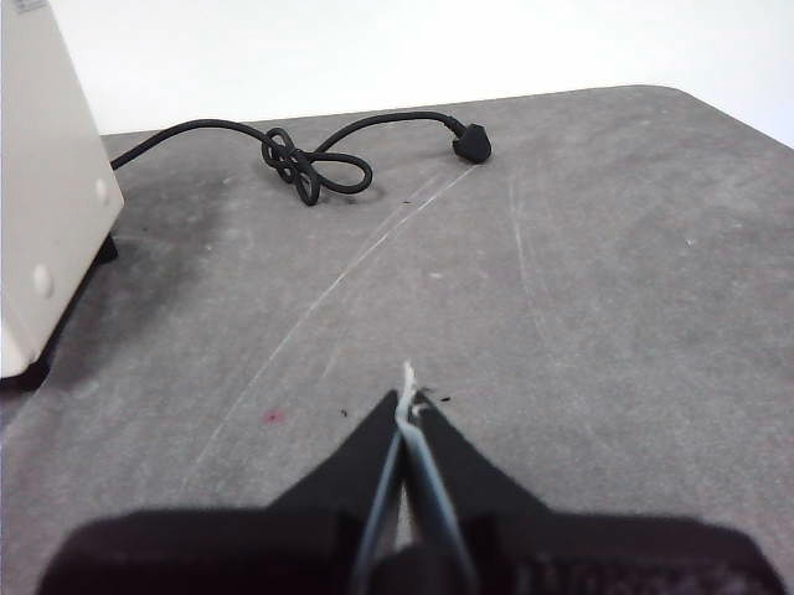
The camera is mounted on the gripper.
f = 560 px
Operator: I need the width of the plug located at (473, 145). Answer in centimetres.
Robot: 3.4 cm
